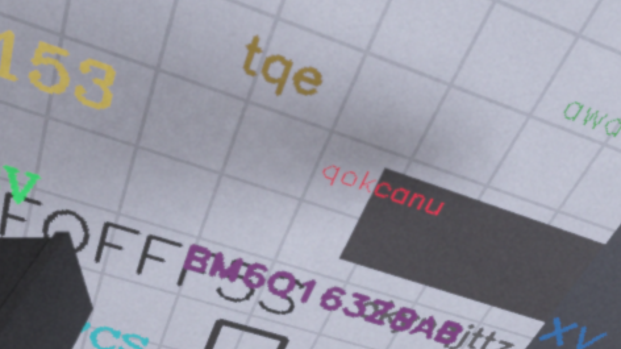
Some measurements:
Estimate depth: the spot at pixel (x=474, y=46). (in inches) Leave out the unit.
3.9
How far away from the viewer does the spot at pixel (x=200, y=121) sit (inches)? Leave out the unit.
4.2
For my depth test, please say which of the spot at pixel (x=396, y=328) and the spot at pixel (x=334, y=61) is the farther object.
spot at pixel (x=396, y=328)
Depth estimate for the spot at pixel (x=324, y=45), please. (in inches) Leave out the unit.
3.9
